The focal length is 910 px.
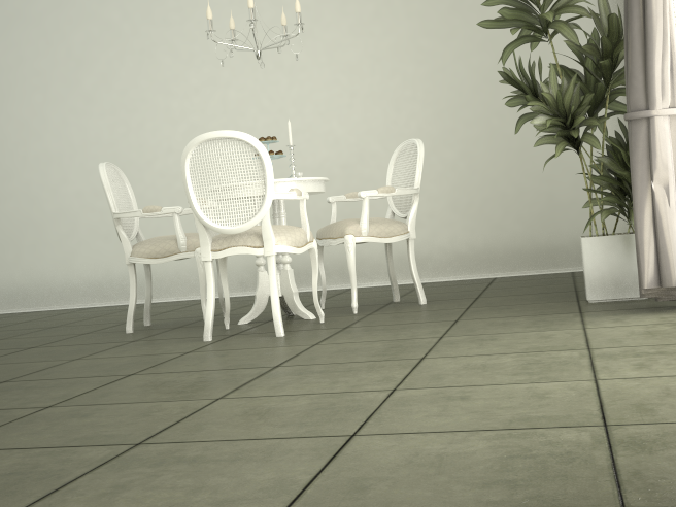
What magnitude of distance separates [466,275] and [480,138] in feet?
3.77

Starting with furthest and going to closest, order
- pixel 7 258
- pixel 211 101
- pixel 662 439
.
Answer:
1. pixel 7 258
2. pixel 211 101
3. pixel 662 439

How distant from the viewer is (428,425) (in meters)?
2.35

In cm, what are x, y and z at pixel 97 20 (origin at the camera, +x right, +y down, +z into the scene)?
(-219, -213, 826)

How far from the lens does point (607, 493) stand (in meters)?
1.67

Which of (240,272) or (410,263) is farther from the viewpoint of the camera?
(240,272)

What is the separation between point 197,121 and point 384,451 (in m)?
6.33

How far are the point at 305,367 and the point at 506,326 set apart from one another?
3.76ft

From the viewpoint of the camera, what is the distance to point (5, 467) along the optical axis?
91.9 inches

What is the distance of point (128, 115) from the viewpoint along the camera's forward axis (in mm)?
8241

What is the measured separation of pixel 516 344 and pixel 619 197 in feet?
5.52

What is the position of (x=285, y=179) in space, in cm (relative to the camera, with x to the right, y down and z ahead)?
(-30, -42, 518)

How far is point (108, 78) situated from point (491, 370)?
6.13 m

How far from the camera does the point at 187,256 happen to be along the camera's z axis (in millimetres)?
5458

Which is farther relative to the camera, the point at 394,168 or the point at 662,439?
the point at 394,168

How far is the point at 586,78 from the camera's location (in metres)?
5.19

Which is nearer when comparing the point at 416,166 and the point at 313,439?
the point at 313,439

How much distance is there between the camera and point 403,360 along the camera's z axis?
137 inches

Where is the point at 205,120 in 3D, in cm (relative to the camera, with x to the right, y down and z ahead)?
(-117, -119, 806)

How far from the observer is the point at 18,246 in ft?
28.1

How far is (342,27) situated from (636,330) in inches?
188

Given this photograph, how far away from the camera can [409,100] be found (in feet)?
25.0

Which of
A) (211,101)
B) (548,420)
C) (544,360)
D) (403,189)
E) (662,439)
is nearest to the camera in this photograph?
(662,439)
